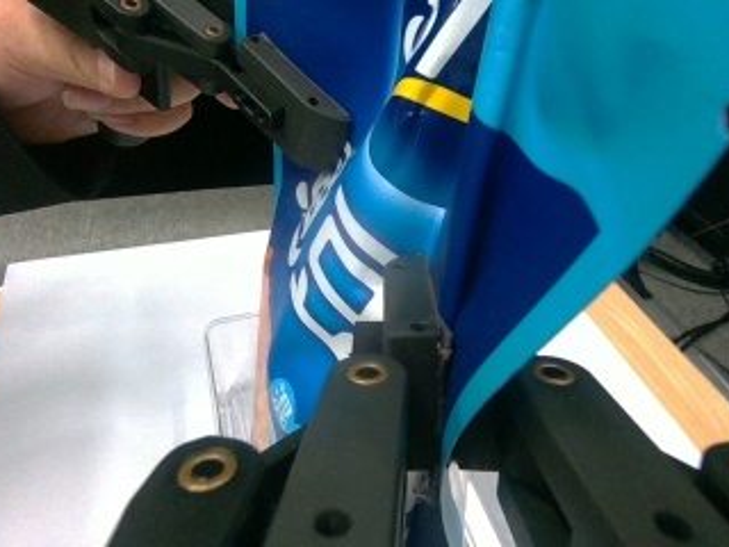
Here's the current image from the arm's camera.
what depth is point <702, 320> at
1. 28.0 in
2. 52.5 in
2. 52.5 in
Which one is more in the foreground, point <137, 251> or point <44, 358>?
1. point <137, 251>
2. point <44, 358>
2. point <44, 358>
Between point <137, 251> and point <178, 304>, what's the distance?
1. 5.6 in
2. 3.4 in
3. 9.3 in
2. 3.4 in
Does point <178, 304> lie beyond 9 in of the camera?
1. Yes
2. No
1. Yes
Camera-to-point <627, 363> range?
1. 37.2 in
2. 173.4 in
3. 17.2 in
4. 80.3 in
3. 17.2 in
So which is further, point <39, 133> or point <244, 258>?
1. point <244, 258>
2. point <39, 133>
1. point <244, 258>
